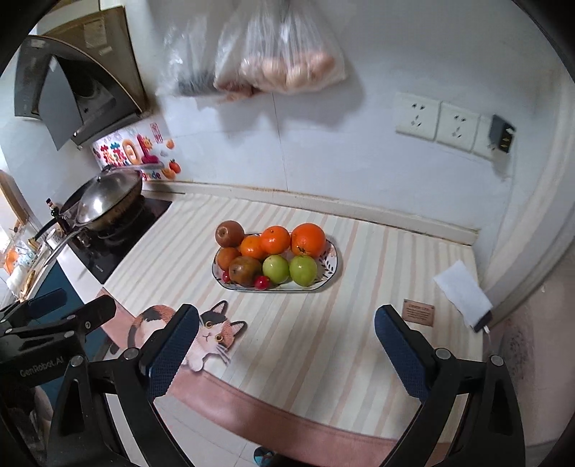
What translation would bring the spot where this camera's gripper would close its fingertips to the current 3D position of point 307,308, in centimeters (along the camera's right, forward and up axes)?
(4.1, 29.3, -8.9)

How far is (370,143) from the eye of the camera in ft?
1.376

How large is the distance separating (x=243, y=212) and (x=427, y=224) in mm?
516

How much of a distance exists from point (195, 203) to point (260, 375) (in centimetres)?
60.0

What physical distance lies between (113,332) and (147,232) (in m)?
0.361

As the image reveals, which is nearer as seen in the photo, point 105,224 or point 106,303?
point 106,303

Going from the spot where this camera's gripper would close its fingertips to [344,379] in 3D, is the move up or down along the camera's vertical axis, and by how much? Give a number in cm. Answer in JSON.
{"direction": "down", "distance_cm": 19.3}

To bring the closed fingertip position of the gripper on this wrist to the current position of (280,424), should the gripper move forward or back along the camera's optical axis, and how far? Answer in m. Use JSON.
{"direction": "forward", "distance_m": 0.145}

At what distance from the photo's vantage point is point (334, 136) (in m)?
0.443

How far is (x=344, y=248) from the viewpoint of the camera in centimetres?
51.4

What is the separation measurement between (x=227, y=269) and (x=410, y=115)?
496 millimetres

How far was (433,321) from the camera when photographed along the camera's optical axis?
0.355 meters

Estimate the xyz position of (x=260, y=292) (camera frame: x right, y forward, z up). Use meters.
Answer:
(-0.054, 0.460, -0.102)

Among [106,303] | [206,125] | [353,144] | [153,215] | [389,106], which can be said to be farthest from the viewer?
[153,215]

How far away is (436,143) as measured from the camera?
1.131 feet

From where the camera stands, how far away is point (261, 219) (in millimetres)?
620

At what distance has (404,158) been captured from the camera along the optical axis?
0.409 m

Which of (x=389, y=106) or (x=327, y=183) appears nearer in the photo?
(x=389, y=106)

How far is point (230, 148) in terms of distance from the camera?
573 mm

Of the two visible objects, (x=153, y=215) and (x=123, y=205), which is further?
(x=153, y=215)

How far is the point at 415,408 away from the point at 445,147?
50.2cm

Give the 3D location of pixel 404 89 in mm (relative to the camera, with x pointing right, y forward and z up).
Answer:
(224, 299, 291)

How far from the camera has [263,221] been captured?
61.4cm

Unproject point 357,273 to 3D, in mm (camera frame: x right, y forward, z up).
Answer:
(155, 462, -64)

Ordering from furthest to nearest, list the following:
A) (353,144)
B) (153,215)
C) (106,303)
(153,215) → (353,144) → (106,303)

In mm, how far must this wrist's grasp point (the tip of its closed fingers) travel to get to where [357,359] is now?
295

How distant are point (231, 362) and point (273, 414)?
0.407 feet
